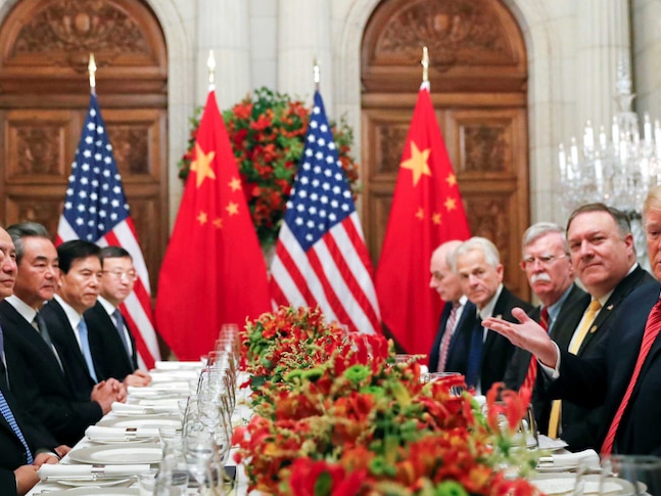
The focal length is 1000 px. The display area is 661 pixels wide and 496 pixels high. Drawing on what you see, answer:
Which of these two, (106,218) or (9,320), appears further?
(106,218)

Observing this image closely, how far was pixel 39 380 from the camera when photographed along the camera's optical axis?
447 centimetres

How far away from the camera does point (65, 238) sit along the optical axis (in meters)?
7.68

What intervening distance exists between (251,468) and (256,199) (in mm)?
6350

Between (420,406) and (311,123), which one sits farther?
(311,123)

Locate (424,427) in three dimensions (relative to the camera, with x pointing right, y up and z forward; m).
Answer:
(0.15, -0.28, 1.56)

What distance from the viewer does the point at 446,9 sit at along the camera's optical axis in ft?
29.2

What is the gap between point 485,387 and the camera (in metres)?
5.31

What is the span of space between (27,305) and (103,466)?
6.71ft

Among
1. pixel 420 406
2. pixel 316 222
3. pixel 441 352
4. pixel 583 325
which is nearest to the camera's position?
pixel 420 406

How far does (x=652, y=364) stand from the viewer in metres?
3.08

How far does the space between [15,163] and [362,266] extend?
10.6 feet

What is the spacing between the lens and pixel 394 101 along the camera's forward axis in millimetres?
8810

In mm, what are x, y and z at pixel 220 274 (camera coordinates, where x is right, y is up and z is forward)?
(-847, -204, 7681)

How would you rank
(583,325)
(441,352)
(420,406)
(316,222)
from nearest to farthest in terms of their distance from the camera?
(420,406) < (583,325) < (441,352) < (316,222)

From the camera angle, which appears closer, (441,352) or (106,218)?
(441,352)

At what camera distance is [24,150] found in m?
8.60

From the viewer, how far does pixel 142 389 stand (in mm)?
4865

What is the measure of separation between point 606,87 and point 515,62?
845mm

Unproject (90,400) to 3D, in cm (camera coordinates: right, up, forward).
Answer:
(-119, -76, 495)

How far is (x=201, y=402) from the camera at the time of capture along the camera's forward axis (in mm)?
2507

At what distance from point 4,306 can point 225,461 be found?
2.20 metres

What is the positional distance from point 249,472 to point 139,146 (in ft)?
23.7
